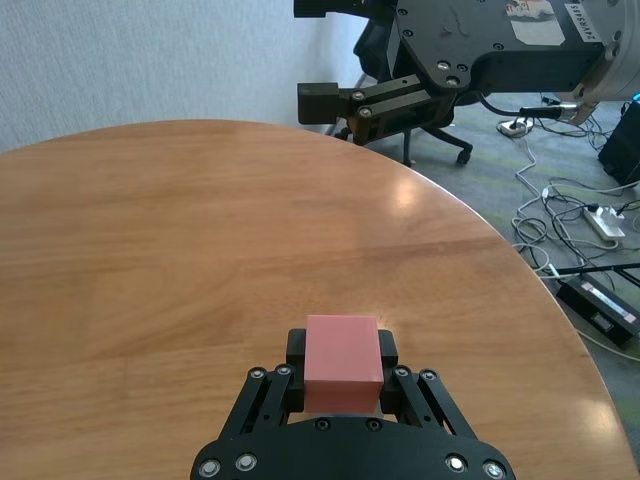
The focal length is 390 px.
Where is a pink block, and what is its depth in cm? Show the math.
Location: (343, 364)
Edge pixels: (305, 364), (381, 364)
Size in the image = 381 - 305 = 76 px
Physical size ~ 2.9 cm
Depth = focal length * physical size / size in the image = 390 * 2.9 / 76 = 14.9 cm
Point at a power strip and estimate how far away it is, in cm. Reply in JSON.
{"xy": [605, 220], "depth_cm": 142.1}
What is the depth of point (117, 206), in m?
0.351
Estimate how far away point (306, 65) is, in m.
1.350
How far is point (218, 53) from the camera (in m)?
0.792
